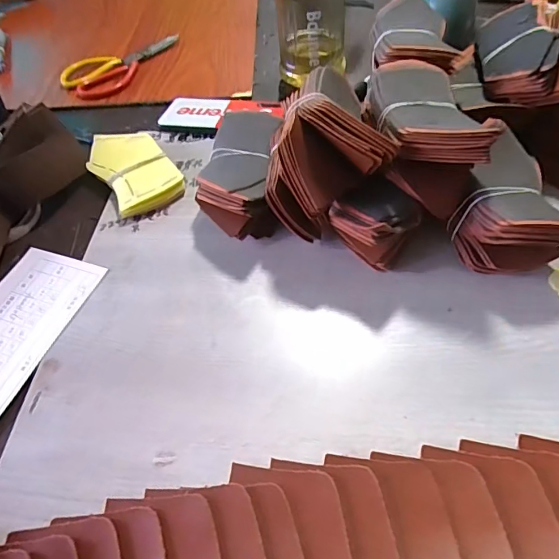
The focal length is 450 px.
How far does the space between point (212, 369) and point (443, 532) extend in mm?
199

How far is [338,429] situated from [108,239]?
30.5 centimetres

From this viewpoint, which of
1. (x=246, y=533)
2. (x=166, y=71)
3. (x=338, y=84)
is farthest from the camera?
(x=166, y=71)

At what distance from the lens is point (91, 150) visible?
545 millimetres

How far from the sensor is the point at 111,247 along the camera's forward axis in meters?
0.465

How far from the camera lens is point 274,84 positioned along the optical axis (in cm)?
66.4

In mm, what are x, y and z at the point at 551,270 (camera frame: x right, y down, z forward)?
(247, -8, 410)

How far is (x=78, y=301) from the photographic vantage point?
424 millimetres

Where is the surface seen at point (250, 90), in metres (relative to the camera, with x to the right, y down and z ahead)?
(-0.042, -0.271, 0.648)

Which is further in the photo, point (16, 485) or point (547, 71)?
point (547, 71)

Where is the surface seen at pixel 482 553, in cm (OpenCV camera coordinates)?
(12.2, 16.4, 27.0)

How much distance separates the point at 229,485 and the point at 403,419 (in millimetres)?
134

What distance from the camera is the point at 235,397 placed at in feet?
1.175

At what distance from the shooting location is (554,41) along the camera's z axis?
44.0 centimetres

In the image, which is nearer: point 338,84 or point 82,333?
point 82,333

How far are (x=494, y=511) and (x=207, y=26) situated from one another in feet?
2.618

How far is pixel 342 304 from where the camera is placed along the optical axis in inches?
15.90

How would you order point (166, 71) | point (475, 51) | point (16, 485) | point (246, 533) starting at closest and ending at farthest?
point (246, 533) → point (16, 485) → point (475, 51) → point (166, 71)

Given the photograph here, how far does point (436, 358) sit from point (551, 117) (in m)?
0.284

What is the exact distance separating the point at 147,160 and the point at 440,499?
43.8cm

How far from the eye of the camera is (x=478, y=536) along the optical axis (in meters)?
0.276

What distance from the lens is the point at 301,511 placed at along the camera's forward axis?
29.2 cm
